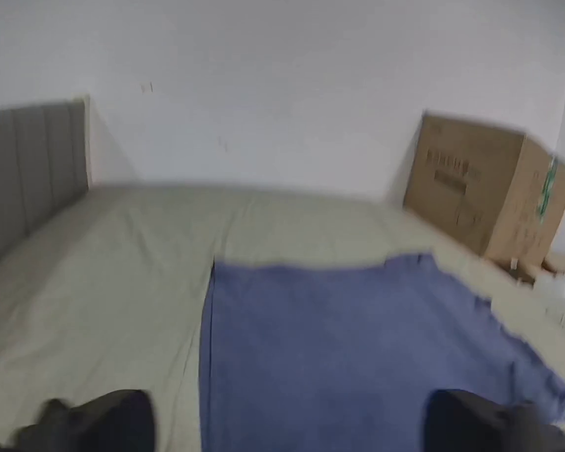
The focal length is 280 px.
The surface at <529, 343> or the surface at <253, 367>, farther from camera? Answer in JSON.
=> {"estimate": "surface at <529, 343>"}
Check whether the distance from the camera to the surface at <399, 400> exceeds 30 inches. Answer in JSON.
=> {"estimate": false}
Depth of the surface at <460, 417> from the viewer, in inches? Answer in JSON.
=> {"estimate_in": 2.3}
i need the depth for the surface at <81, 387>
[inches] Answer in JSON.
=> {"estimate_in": 9.9}
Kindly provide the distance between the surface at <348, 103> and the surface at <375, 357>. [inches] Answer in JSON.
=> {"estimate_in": 42.9}
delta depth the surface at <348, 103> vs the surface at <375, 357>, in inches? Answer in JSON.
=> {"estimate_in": 30.6}
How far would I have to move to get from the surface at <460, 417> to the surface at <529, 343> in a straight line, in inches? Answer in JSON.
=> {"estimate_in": 26.7}
